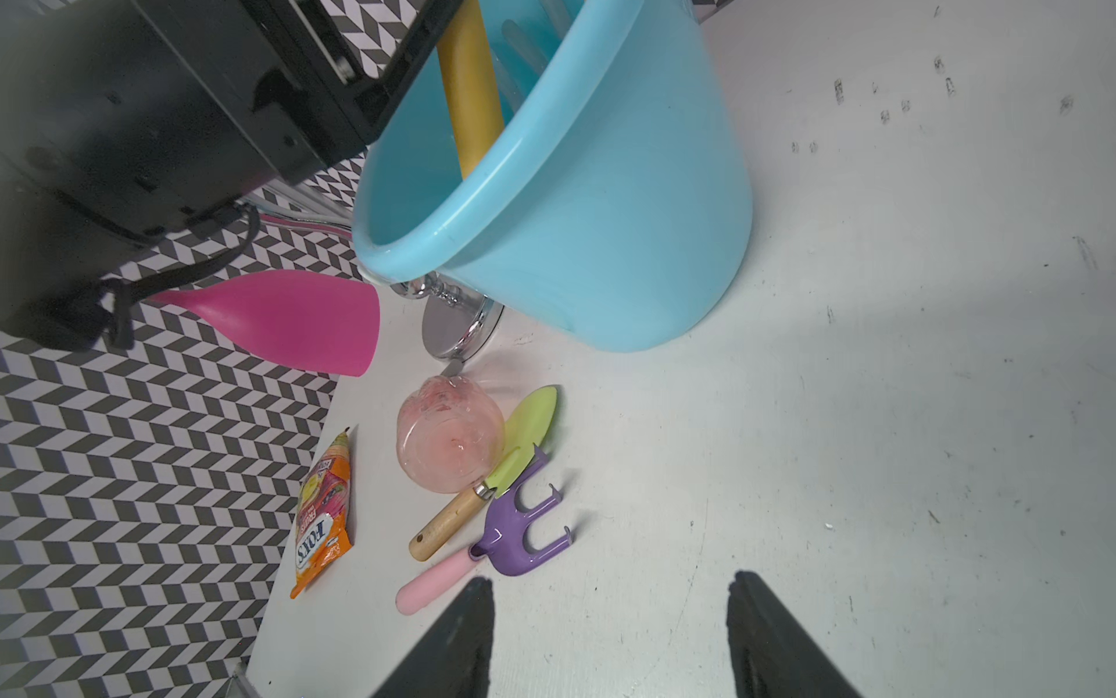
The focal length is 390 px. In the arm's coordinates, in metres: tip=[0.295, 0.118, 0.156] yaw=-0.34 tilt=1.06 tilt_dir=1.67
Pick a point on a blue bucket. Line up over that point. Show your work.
Blue bucket: pixel (594, 224)
Where the gripper would land: (767, 578)
Error right in the picture ~ -0.014 m
Error up in the picture ~ 0.129 m
Picture right, in the arm's axes = (cos(yaw), sin(yaw)) = (cos(-0.34), sin(-0.34)) = (0.943, -0.333)
Picture up, in the arm's axes = (-sin(yaw), cos(yaw)) = (0.333, 0.943)
Move = error right * picture right + error up * picture up = -0.014 * (0.943, -0.333) + 0.129 * (0.333, 0.943) = (0.030, 0.126) m
New position = tip + move = (0.295, 0.118) + (0.030, 0.126) = (0.325, 0.244) m
Length of the move = sqrt(0.030**2 + 0.126**2) = 0.130 m
Lined up to begin with (within 0.02 m)? 0.130 >= 0.02, so no
